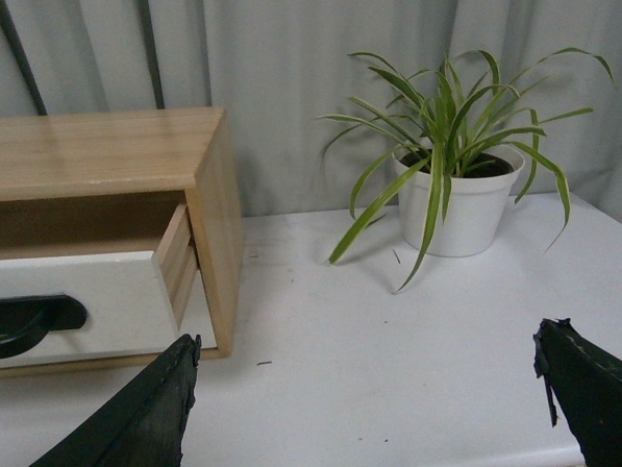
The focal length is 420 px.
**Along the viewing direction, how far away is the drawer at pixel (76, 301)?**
0.269 m

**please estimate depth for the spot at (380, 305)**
0.511 m

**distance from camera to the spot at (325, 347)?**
0.453 m

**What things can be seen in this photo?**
There is a wooden cabinet with an open drawer, a potted plant, a white tabletop, a grey curtain and dark gripper fingers.

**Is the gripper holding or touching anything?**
No, the gripper doesn't appear to be holding or touching anything.

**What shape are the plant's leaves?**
The leaves are long, narrow and arching, with pointed tips.

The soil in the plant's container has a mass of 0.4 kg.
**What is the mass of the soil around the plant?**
The soil has a mass of 0.4 kg.

